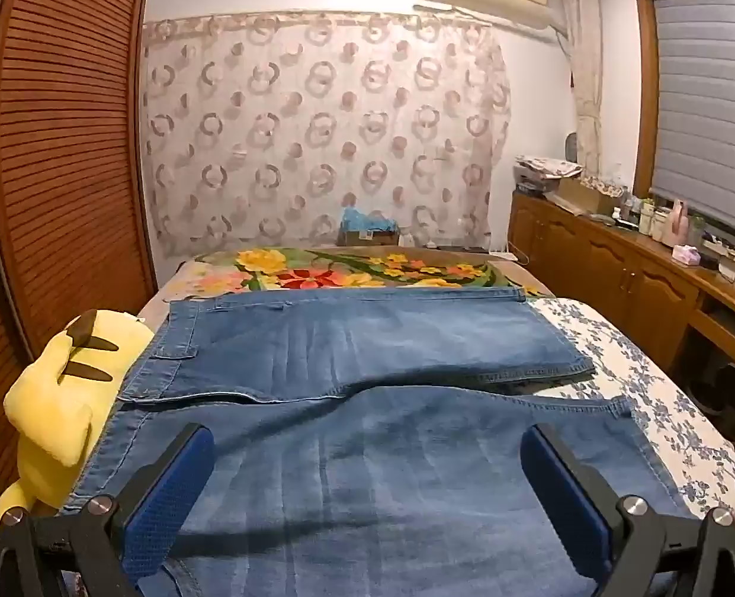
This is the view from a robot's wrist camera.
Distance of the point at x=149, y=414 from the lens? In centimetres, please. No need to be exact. 26
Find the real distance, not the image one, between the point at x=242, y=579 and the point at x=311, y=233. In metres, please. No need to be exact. 2.11
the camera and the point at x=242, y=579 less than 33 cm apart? Yes
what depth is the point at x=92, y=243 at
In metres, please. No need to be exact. 0.79
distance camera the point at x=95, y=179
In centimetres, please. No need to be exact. 78
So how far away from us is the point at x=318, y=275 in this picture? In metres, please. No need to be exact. 1.30
